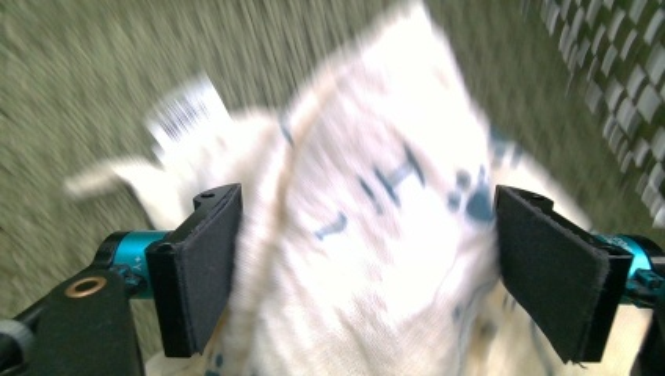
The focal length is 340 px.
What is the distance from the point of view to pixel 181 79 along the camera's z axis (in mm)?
227

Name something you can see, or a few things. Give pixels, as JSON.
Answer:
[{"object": "cloth", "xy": [367, 212]}]

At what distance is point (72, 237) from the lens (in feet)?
0.660

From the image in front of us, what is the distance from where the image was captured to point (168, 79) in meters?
0.227

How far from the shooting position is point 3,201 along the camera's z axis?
0.205 meters

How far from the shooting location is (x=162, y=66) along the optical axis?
0.229 m
